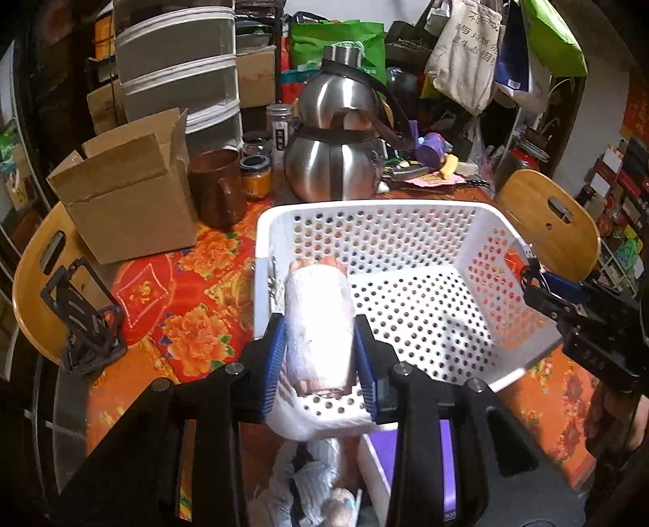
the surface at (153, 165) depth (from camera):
9.9 in
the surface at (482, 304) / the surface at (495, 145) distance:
29.5 in
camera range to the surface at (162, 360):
9.8 in
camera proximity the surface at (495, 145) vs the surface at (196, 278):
the surface at (196, 278)
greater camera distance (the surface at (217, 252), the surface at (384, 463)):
the surface at (217, 252)
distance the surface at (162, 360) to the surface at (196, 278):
5.1 in
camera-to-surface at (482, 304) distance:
11.8 in
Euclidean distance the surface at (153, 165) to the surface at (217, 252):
6.7 in
